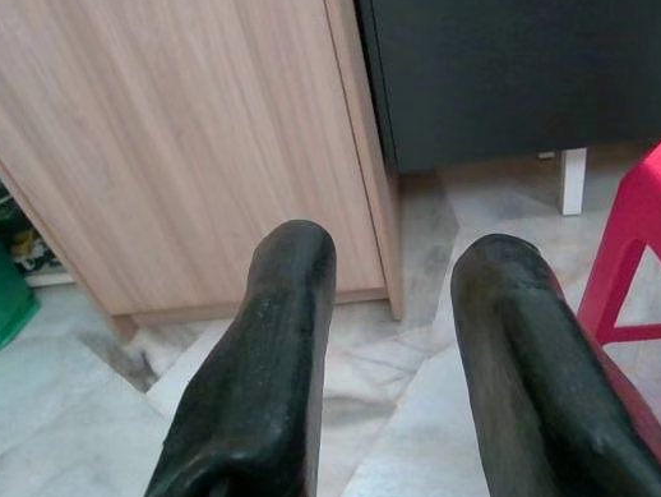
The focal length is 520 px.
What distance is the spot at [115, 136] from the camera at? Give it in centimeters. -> 72.7
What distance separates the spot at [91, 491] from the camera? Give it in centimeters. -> 78.5
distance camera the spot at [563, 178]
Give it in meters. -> 1.004
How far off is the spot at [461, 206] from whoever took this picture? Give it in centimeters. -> 116.1
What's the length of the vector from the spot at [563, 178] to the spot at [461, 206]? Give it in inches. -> 9.2
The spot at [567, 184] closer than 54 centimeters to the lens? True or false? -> false
